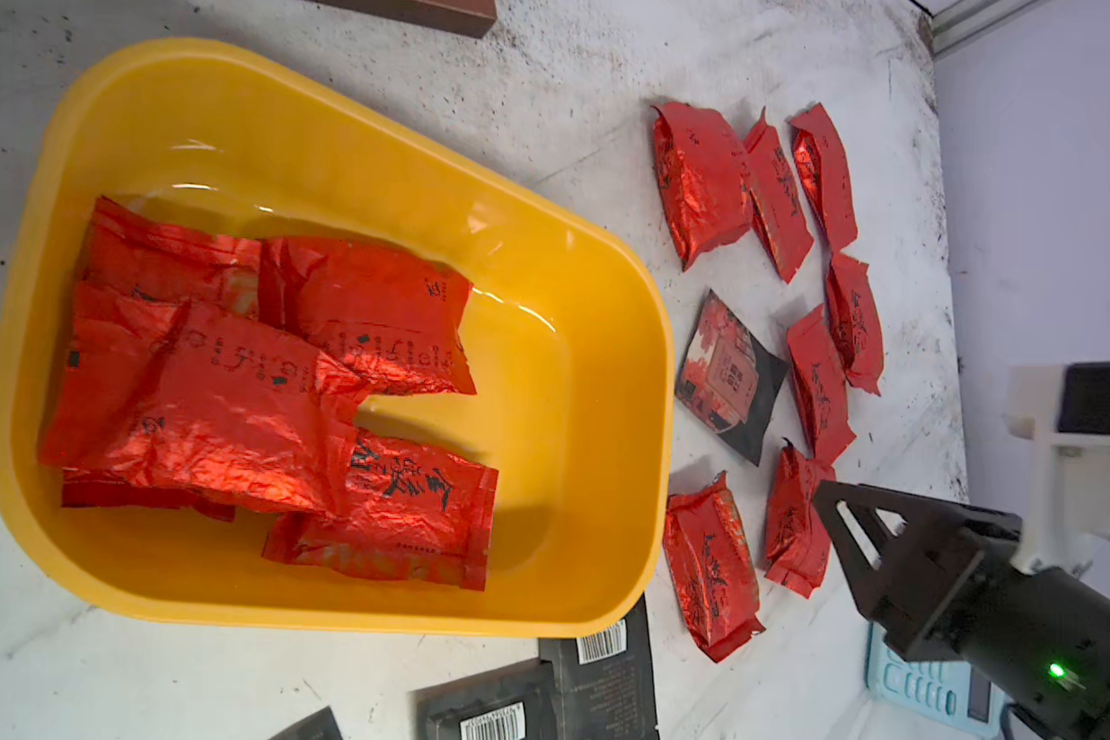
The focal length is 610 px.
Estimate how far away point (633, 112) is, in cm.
37.8
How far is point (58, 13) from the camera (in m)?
0.22
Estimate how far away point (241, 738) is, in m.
0.24
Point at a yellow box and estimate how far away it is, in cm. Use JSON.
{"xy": [225, 145], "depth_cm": 21.9}
